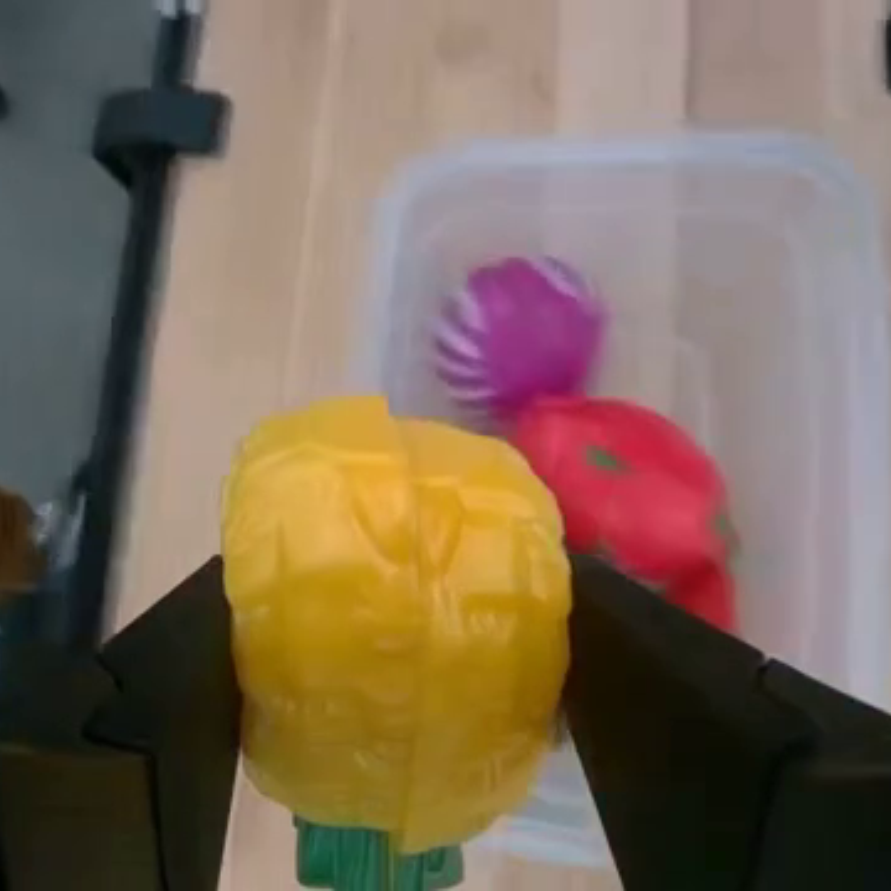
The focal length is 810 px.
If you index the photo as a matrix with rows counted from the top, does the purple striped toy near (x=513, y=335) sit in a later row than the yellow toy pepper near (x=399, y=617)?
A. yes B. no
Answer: B
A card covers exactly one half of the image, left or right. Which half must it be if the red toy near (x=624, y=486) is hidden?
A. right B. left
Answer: A
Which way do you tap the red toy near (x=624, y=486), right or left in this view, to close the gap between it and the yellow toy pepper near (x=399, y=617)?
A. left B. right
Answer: A
